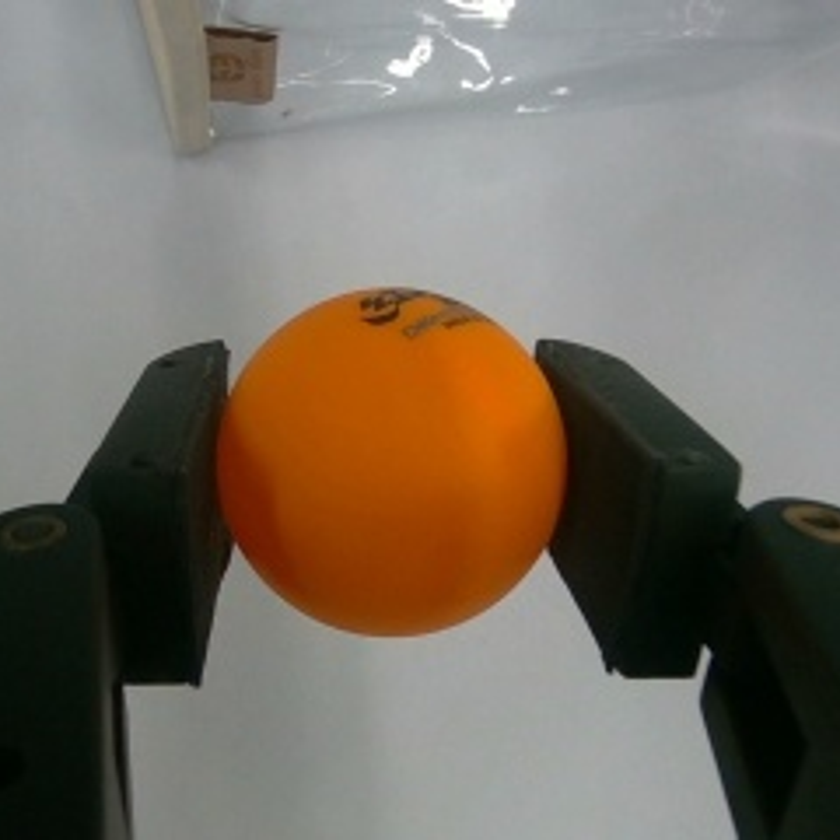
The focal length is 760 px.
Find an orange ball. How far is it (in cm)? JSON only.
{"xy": [393, 442], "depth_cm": 8.5}
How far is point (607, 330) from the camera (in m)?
0.238
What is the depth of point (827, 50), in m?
0.232
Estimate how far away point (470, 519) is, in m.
0.084
